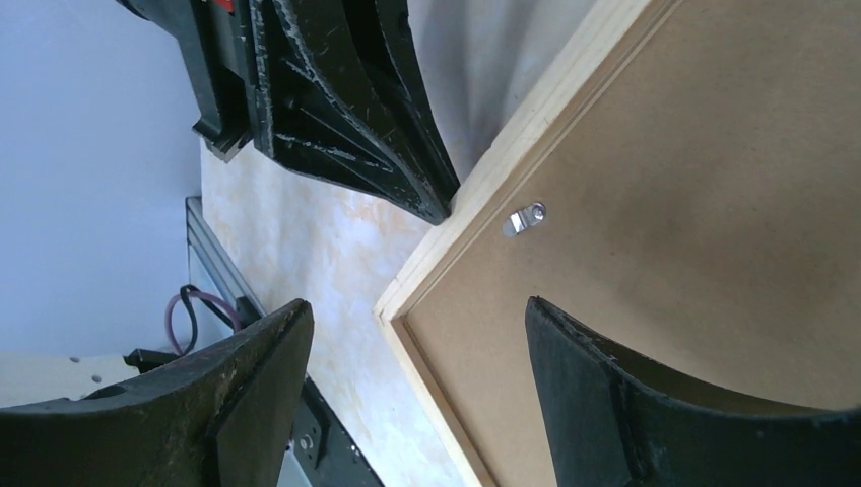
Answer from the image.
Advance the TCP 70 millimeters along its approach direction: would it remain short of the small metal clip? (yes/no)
no
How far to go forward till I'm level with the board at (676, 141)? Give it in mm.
That'd be 34 millimeters.
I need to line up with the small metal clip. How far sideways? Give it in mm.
Looks like 44 millimeters right.
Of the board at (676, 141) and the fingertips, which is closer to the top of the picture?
The board at (676, 141) is closer to the top edge than the fingertips.
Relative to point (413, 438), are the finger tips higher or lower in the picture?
In the picture, the finger tips appear higher than point (413, 438).
